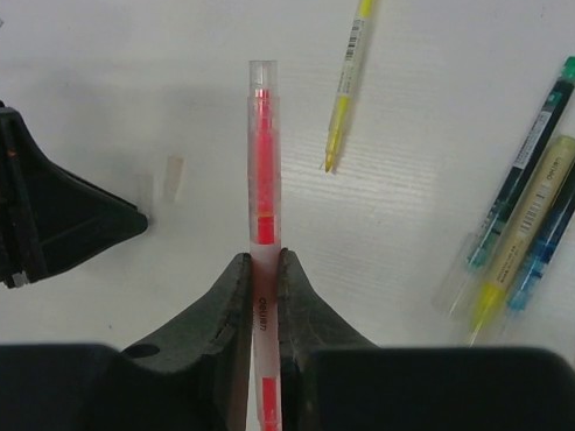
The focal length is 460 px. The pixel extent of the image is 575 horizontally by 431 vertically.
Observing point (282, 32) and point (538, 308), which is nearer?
point (538, 308)

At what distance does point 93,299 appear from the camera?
364mm

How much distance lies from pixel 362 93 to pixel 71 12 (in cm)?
28.8

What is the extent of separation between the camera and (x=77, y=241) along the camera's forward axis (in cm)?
28.3

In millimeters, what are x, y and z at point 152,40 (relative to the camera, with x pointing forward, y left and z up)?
(350, 105, 136)

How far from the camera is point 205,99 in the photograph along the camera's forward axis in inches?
12.71

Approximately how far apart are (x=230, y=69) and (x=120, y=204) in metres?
0.118

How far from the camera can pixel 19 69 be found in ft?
1.402

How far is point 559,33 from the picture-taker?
22.4 cm

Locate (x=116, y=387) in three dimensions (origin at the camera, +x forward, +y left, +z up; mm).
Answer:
(33, 12, -12)

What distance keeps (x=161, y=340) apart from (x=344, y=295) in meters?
0.199

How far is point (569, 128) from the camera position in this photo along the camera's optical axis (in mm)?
220

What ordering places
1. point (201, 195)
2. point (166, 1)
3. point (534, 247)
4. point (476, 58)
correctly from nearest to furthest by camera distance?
1. point (534, 247)
2. point (476, 58)
3. point (201, 195)
4. point (166, 1)

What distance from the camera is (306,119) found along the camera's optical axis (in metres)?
0.286

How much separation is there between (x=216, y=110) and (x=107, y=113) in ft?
0.355

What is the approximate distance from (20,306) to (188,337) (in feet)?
1.303

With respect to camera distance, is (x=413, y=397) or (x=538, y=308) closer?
(x=413, y=397)

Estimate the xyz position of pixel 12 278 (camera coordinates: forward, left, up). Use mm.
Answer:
(249, 150, -35)

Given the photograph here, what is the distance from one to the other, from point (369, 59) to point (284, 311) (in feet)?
0.693

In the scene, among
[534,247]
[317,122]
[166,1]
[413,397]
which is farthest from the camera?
[166,1]

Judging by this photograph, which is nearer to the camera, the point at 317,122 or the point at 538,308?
the point at 538,308

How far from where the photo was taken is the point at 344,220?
27.1cm

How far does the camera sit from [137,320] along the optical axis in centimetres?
34.2
